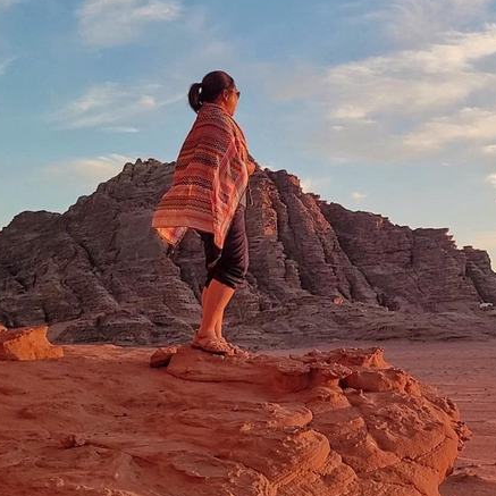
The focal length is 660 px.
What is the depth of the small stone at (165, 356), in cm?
394.5
